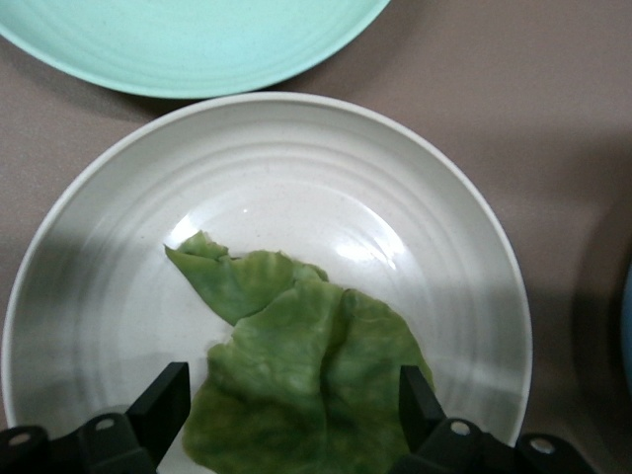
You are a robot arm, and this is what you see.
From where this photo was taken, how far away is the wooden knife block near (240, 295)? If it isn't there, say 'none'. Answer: none
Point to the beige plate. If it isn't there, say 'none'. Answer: (296, 189)
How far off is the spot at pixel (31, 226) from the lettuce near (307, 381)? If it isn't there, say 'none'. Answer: Approx. 0.132 m
